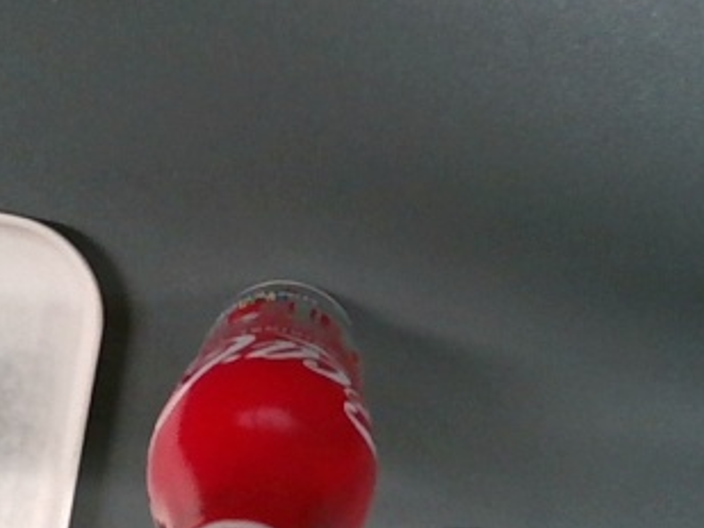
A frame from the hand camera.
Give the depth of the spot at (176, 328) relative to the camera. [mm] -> 296 millimetres
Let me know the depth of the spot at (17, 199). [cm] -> 28.6 centimetres
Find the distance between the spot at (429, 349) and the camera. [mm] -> 303 millimetres
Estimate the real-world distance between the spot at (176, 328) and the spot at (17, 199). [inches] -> 2.7 inches
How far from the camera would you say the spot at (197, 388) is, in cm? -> 19.0 centimetres
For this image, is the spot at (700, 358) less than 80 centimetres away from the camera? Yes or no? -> yes
